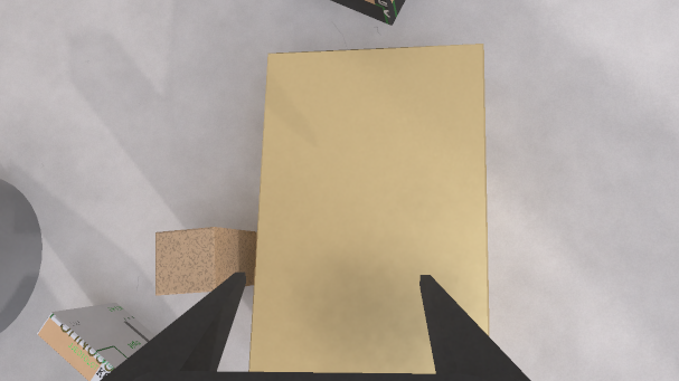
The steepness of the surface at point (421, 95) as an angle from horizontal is 0°.
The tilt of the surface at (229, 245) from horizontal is 90°.
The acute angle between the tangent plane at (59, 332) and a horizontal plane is 1°.
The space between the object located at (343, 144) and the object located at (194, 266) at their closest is 1.0 cm.
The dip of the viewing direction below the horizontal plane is 76°.
